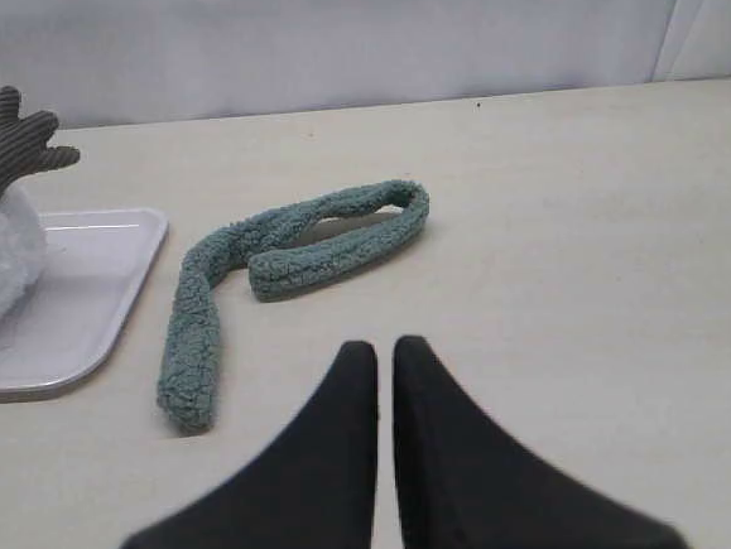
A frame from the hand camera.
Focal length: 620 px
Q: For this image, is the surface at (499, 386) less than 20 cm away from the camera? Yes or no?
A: no
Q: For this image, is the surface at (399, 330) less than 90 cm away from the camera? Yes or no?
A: yes
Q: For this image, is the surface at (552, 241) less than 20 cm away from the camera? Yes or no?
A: no
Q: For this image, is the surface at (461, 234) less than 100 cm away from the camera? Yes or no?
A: yes
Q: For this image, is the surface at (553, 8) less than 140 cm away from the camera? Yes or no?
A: yes
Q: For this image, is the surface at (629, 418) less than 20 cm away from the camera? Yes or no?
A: no
